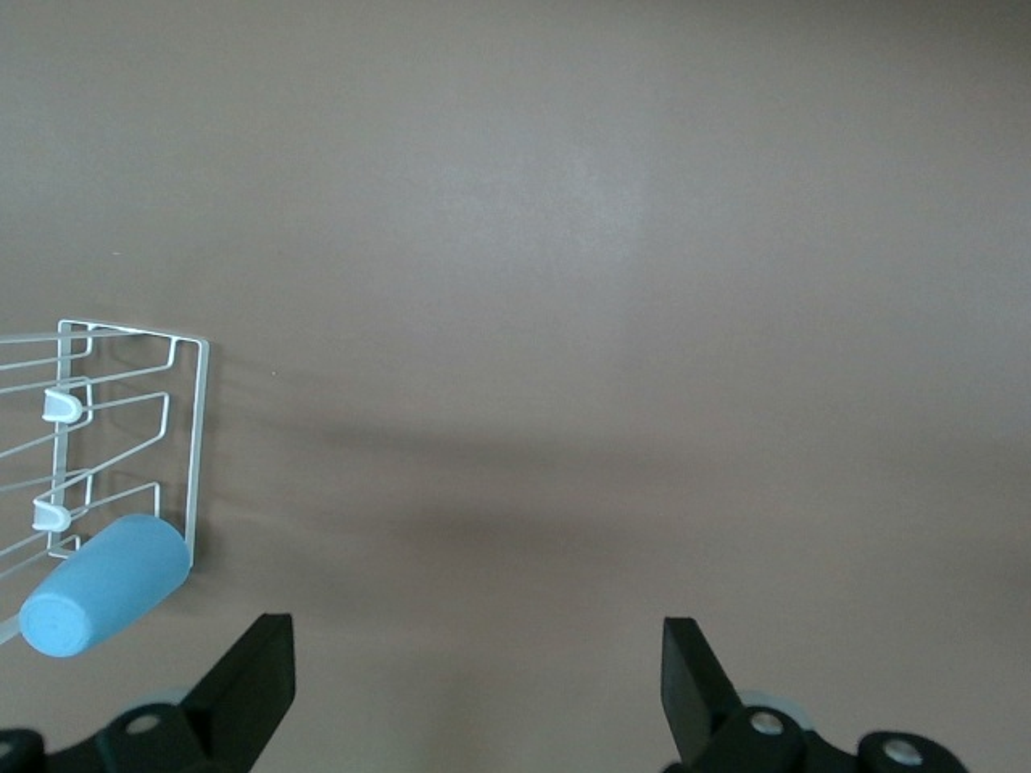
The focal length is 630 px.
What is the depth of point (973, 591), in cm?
55.1
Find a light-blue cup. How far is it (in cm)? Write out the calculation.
Pixel: (126, 570)
Edge pixels: (77, 551), (129, 623)
Size in pixels = sqrt((129 - 77)**2 + (623 - 551)**2) = 89 px
Actual size ~ 6.4 cm
Distance = focal length * actual size / size in pixels = 630 * 6.4 / 89 = 45.3 cm
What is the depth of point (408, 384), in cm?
53.0
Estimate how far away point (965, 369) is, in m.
0.52
